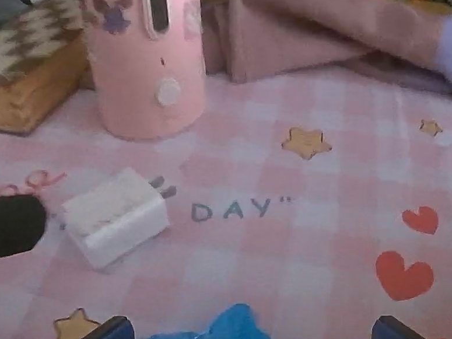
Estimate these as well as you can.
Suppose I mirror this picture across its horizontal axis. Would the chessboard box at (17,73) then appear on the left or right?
left
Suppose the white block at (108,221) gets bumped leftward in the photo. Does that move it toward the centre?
no
